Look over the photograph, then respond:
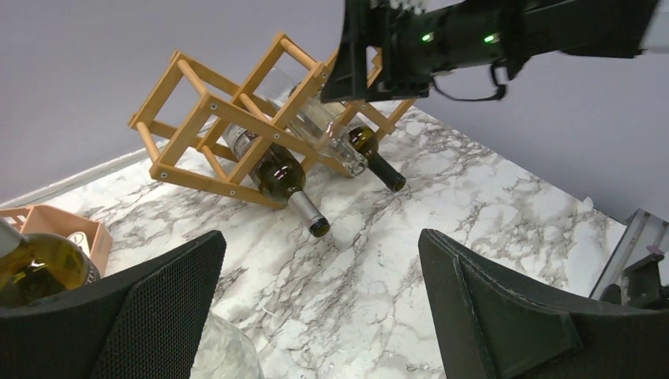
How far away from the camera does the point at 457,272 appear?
10.6cm

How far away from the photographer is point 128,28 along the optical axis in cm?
54.4

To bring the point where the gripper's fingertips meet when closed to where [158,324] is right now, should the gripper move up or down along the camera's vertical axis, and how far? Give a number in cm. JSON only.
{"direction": "down", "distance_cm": 1.7}

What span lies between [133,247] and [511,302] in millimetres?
565

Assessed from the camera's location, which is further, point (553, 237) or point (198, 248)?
point (553, 237)

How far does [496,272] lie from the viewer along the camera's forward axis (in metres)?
0.095

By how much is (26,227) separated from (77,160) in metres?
0.213

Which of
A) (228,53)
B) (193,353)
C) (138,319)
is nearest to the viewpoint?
(138,319)

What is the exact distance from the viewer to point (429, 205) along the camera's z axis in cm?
61.6

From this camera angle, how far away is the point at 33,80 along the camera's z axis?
499mm

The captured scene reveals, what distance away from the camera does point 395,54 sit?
328mm

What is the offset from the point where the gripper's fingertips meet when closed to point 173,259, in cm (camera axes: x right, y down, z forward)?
(-4.3, 0.1, -4.6)

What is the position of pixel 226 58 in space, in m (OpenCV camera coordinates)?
(-0.227, -0.277, 0.695)

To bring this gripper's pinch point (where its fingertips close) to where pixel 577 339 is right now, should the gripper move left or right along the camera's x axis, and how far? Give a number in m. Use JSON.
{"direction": "right", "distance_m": 0.046}

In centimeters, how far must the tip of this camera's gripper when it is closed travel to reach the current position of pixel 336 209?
44.4

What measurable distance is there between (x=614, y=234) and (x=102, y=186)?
90.5 cm

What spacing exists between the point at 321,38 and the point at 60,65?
0.541 m

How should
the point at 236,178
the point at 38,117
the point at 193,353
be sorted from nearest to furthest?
1. the point at 193,353
2. the point at 236,178
3. the point at 38,117

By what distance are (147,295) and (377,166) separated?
0.479 meters

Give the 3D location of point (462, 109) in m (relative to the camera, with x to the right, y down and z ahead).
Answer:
(0.291, -0.196, 0.792)

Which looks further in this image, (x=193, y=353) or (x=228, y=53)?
(x=228, y=53)

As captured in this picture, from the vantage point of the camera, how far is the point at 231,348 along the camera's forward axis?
238 millimetres

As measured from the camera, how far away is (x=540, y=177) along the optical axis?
739 millimetres

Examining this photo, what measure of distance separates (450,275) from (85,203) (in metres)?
0.646

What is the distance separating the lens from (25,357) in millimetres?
53

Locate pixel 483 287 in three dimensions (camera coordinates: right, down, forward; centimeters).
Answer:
(3.8, 2.4, 8.8)

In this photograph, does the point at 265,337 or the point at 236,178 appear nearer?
the point at 265,337
